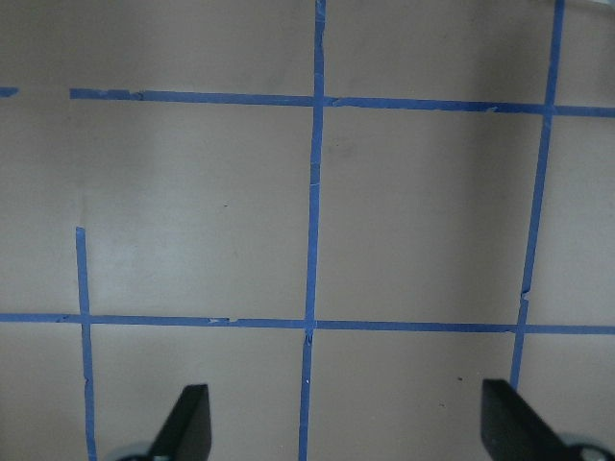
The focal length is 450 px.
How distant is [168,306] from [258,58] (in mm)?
277

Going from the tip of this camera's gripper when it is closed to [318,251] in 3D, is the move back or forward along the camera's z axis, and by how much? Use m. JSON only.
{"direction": "forward", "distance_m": 0.319}

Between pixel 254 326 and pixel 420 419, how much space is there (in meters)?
0.222

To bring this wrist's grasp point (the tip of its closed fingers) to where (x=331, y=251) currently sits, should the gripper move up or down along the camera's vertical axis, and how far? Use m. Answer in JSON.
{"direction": "up", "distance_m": 0.036}

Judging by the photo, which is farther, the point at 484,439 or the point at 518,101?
the point at 518,101

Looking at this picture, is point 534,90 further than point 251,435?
No

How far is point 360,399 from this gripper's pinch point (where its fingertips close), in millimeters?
380

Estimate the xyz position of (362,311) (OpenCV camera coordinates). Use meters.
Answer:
(0.059, 0.089, 0.493)

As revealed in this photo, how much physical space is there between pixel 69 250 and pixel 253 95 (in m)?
0.253

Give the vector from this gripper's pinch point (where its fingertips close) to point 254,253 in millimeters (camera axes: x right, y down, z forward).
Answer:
(-71, -34, 318)

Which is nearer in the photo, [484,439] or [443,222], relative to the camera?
[484,439]

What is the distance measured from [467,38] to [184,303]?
0.401 metres

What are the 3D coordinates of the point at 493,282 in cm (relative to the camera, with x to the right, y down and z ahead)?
(20.1, 5.7, 49.0)

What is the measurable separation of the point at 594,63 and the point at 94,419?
66.1cm

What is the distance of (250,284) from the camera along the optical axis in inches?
19.06

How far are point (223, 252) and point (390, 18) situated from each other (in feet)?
0.953

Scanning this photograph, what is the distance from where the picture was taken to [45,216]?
1.530ft

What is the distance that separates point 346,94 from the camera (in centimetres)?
45.1

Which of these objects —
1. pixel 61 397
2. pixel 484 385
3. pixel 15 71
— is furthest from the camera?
pixel 61 397

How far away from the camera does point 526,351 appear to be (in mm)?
505

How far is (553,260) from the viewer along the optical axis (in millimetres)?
486

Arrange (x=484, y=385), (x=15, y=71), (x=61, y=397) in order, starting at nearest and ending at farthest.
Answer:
(x=484, y=385) < (x=15, y=71) < (x=61, y=397)

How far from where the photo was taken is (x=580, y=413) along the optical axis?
0.521 m

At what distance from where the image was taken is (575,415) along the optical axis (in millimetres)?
521

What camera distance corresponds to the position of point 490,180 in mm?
469

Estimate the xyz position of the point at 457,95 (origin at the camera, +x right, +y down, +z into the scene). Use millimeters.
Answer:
(150, -137, 453)

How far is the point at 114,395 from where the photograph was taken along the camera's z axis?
0.504 metres
